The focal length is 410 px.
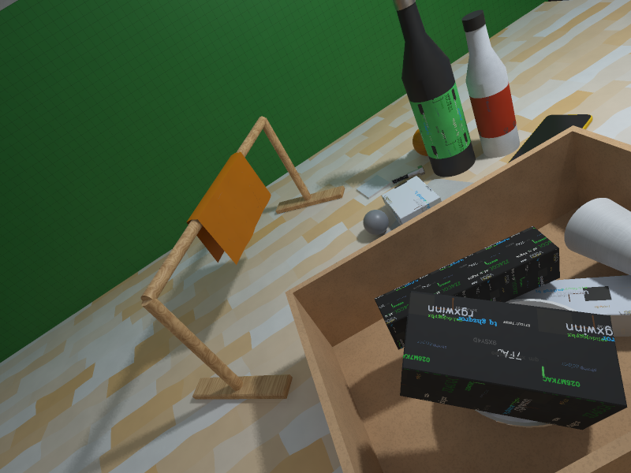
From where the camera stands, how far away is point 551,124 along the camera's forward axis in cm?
68.9

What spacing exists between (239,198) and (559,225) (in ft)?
1.487

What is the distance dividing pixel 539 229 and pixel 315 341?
339mm

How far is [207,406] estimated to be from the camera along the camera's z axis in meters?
0.584

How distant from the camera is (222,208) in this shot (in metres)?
0.596

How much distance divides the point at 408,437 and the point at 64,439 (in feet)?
1.907

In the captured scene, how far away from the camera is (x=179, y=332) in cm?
48.9

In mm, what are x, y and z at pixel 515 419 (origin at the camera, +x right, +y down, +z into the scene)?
(175, 160, 356)

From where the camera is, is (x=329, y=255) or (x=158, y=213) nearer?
(x=329, y=255)

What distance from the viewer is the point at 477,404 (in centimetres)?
31.5

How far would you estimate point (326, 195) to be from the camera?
33.26 inches

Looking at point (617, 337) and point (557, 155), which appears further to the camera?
point (557, 155)

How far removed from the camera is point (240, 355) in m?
0.631

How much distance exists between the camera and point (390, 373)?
488 mm

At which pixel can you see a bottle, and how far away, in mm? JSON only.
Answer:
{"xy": [434, 96], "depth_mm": 633}

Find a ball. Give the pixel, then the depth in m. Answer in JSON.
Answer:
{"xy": [375, 221], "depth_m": 0.666}

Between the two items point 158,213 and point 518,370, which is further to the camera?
point 158,213

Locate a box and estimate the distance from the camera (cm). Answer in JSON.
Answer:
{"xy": [410, 199], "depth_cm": 67.6}

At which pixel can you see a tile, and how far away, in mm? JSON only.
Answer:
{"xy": [373, 186], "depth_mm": 805}

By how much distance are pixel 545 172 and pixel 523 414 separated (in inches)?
12.30

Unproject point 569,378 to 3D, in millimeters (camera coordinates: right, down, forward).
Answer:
(166, 92, 266)
